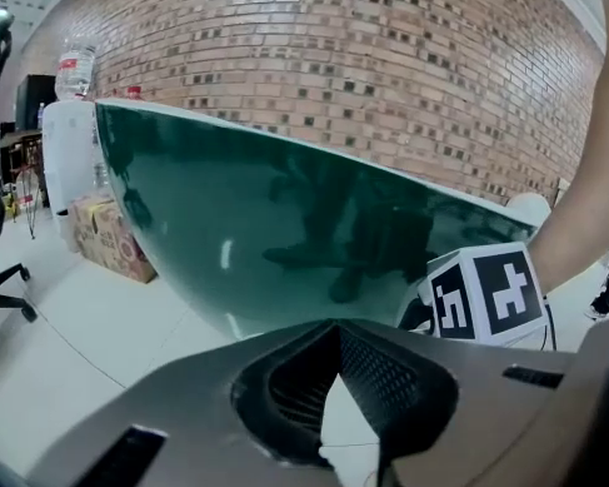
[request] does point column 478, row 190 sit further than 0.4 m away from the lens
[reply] Yes
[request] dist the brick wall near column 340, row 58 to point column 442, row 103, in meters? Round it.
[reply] 0.53 m
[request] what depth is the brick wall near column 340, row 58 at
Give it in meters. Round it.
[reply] 0.60 m
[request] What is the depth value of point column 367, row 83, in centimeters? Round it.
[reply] 64 cm
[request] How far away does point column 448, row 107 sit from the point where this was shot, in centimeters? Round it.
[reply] 61 cm
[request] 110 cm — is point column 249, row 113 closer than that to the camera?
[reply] Yes
